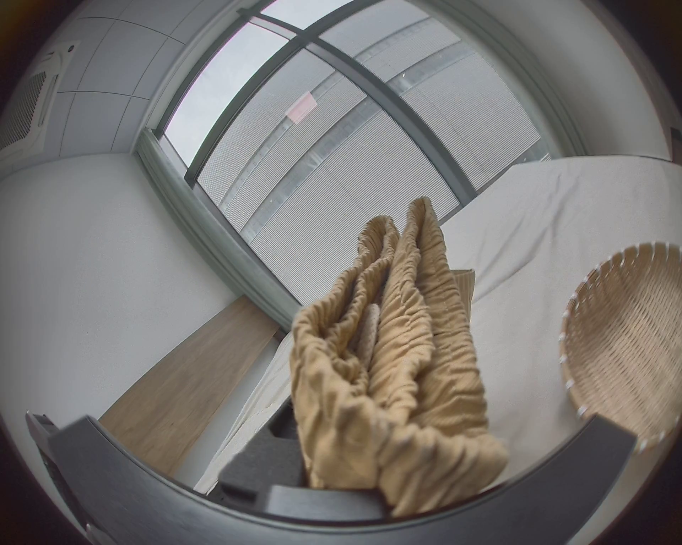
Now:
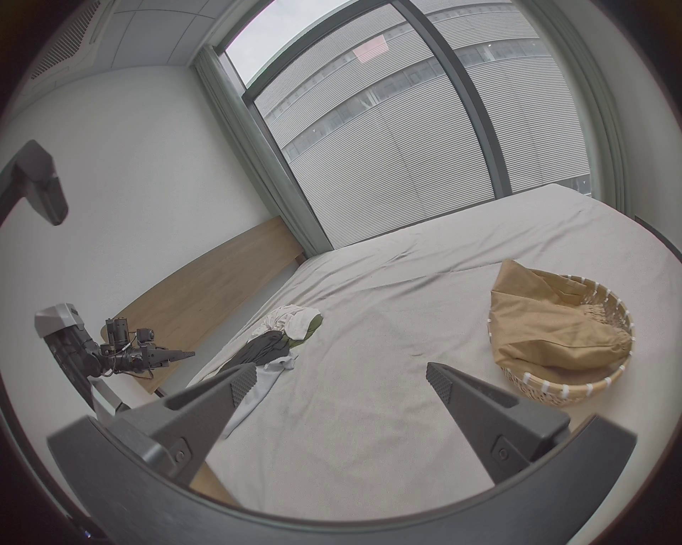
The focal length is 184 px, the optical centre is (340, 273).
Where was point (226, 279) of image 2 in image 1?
[195, 381]
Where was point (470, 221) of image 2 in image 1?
[451, 239]
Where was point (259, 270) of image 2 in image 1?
[233, 362]
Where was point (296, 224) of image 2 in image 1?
[264, 299]
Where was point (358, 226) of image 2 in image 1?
[331, 284]
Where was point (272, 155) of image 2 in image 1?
[223, 232]
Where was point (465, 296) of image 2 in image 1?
[498, 339]
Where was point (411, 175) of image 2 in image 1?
[370, 214]
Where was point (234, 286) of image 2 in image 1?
[206, 388]
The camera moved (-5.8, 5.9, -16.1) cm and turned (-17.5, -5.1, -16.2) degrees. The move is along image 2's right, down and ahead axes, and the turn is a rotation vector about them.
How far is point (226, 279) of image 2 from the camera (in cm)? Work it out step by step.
Match in image 1: (195, 381)
Lens distortion: too large to triangulate
Depth: about 104.8 cm
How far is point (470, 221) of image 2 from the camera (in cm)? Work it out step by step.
Match in image 1: (451, 239)
Lens distortion: too large to triangulate
Depth: about 77.6 cm
